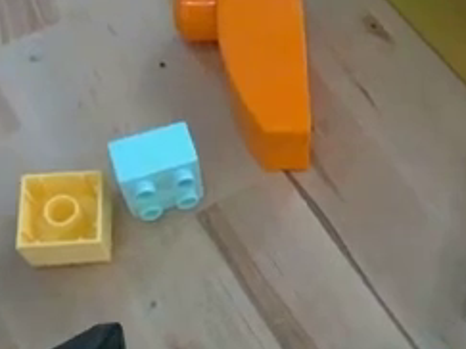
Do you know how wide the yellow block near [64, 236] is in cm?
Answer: 3.5
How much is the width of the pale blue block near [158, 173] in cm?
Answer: 3.1
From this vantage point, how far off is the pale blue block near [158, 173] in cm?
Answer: 23.9
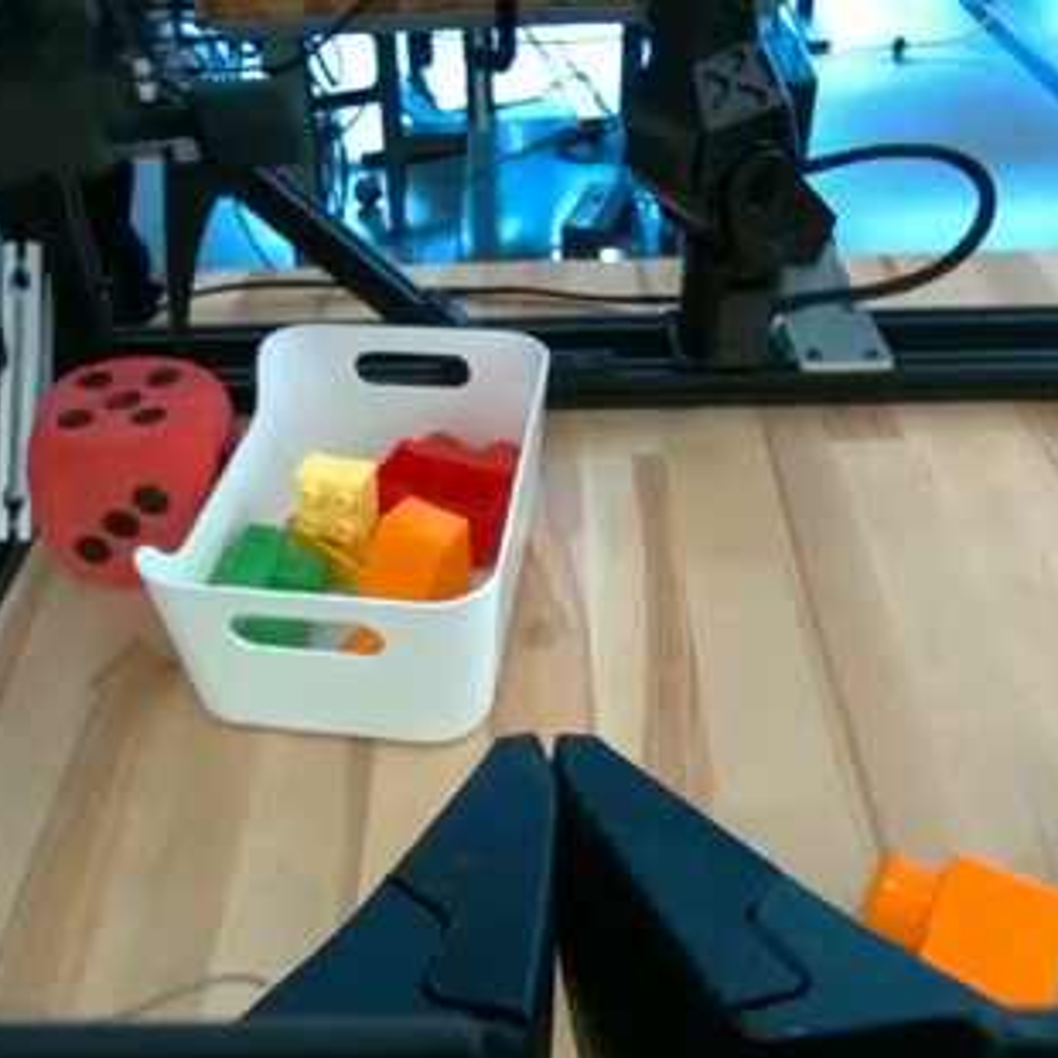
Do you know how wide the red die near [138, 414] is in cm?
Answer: 7.8
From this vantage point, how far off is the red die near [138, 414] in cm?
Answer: 48.5
